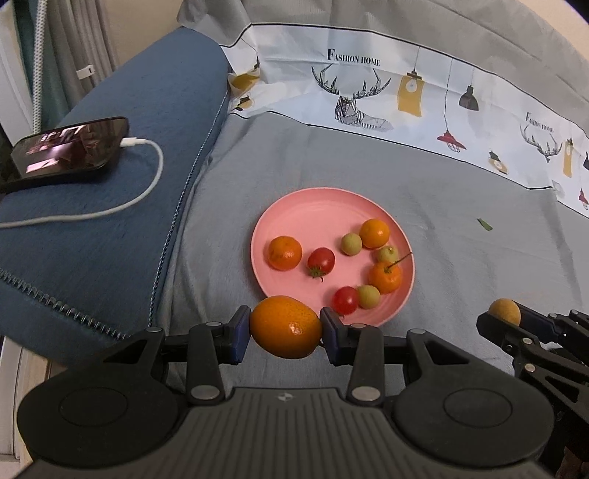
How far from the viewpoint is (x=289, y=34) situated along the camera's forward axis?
0.47 m

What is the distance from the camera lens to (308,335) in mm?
125

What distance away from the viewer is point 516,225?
39.7 cm

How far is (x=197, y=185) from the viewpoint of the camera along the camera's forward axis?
0.36 meters

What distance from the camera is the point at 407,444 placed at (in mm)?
41

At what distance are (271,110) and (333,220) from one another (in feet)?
0.95

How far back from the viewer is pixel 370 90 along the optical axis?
53.8 cm

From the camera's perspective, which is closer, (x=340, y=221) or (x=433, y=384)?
(x=433, y=384)

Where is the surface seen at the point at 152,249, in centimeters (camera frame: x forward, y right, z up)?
(25.3, -13.6, -0.2)

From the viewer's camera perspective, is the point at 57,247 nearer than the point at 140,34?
Yes

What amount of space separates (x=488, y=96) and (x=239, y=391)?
31.65 inches

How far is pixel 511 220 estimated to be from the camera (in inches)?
15.83

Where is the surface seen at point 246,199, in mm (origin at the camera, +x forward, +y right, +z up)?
(367, -56, 65)

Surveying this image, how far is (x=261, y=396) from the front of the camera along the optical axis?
0.195 feet

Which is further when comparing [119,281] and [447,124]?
[447,124]

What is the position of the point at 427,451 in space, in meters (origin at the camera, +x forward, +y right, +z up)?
(0.038, 0.028, -0.041)

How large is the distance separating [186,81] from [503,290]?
575mm

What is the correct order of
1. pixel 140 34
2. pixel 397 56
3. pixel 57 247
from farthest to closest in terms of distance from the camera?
pixel 140 34 → pixel 397 56 → pixel 57 247

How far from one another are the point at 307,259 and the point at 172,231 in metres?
0.16

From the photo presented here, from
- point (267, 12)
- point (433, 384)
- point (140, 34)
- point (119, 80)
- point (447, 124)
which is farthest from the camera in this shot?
point (140, 34)

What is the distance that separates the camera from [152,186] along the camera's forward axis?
0.20 meters

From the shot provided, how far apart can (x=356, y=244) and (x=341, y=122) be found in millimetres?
303

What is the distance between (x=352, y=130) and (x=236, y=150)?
23.5cm
